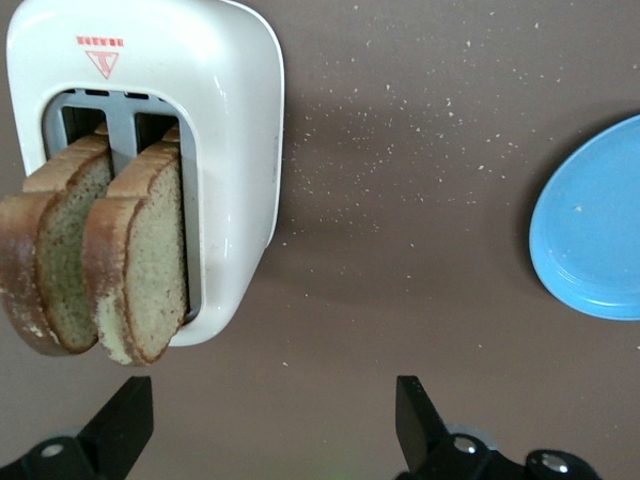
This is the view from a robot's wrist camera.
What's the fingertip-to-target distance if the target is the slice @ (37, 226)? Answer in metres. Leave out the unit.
0.124

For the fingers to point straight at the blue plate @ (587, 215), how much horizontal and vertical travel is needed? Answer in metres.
right 0.267, up 0.055

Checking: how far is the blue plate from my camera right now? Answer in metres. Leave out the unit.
0.370

